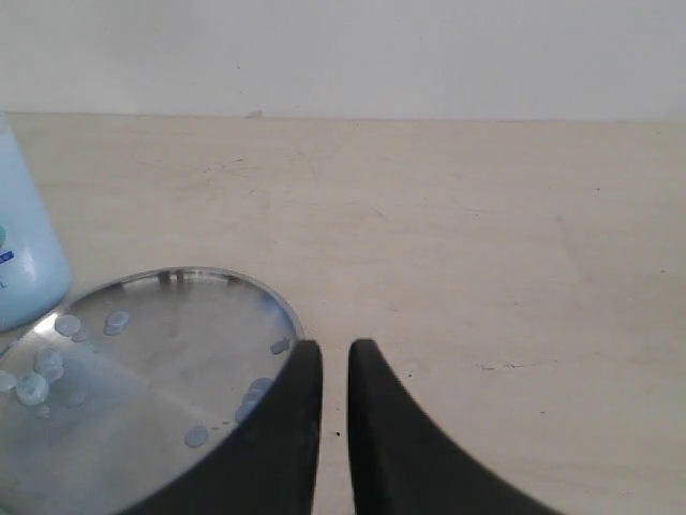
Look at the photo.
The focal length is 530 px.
Query: Can you tell how far the blue bottle near (21,247) is from the camera?
Result: about 0.364m
Query: How far from the camera would you say point (605,160) is?
Result: about 0.574m
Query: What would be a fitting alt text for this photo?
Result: A gripper's two dark fingers over a pale wooden surface, with a round metal plate and part of a light blue container at the left.
Query: Are the camera and point (456,458) more than 0.03m apart?
Result: yep
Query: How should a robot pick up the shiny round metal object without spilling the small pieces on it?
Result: It should grip the rim firmly and keep the object level while lifting it slowly.
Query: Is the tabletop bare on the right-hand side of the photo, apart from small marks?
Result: Yes, the right side of the tabletop has nothing on it but small marks.
Query: How far do you reckon the blue bottle near (21,247) is from point (456,458)?
Result: about 0.374m
